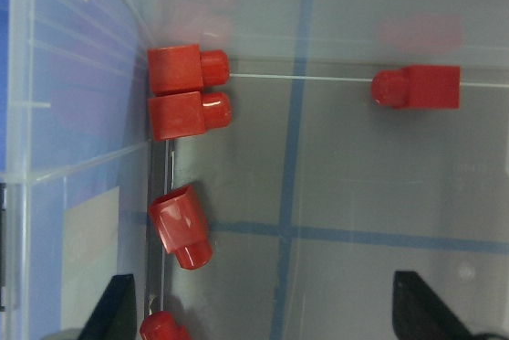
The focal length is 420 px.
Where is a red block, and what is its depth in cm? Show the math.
Location: (420, 87)
Opposite edges: (415, 66), (415, 108)
Apparent size = 108 - 66 = 42 px
True size ≈ 3.0 cm
Depth = focal length * true size / apparent size = 420 * 3.0 / 42 = 30.0 cm
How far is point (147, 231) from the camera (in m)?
0.34
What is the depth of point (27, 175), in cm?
16.7
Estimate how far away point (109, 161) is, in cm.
25.0
